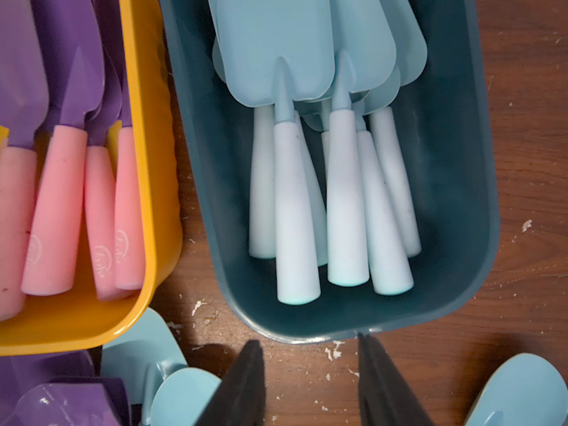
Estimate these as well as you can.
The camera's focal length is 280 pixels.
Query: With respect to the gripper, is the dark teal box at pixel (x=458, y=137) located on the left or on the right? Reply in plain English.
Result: With the gripper as reference, the dark teal box at pixel (x=458, y=137) sits to the right.
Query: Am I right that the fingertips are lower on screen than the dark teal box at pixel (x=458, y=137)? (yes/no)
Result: Yes.
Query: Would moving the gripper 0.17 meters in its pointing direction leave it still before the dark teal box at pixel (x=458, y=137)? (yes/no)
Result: no
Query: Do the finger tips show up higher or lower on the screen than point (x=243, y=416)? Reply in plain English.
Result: In the photo, the finger tips appear higher than point (x=243, y=416).
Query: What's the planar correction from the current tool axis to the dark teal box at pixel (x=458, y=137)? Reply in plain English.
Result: Aligning the claw with the dark teal box at pixel (x=458, y=137) in the tool frame takes 0.106 meters to the right and 0.035 meters up.
